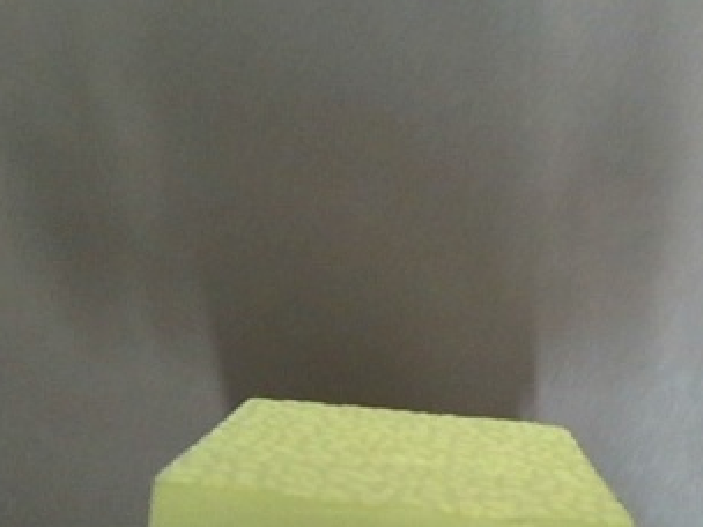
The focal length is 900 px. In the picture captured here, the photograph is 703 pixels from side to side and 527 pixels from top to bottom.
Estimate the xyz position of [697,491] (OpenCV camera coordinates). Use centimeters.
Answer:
(7.9, 5.2, 19.6)

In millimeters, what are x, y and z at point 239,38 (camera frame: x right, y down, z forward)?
(-23, -47, 194)

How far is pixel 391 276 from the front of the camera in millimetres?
199

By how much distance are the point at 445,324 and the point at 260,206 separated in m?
0.05

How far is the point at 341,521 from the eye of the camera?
0.350ft

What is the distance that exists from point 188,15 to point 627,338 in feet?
0.38

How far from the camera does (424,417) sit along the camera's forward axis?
159mm

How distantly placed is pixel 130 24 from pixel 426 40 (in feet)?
0.21

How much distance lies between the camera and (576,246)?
190mm

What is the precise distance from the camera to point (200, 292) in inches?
8.16

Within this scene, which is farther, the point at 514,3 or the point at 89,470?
the point at 89,470

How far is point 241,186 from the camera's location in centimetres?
20.1

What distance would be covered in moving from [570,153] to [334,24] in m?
0.06

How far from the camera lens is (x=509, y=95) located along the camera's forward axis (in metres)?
0.19

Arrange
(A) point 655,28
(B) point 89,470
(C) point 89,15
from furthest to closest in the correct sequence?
1. (B) point 89,470
2. (C) point 89,15
3. (A) point 655,28

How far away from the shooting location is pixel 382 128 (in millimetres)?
193

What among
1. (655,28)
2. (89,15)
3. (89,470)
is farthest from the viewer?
(89,470)

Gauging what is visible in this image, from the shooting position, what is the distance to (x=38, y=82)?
0.669ft

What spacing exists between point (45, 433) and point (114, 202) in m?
0.06

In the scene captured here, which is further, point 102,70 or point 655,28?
point 102,70

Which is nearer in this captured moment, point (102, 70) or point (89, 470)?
point (102, 70)

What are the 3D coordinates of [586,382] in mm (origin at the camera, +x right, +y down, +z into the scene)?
(53, 27, 196)

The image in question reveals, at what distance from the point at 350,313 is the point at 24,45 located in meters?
0.09
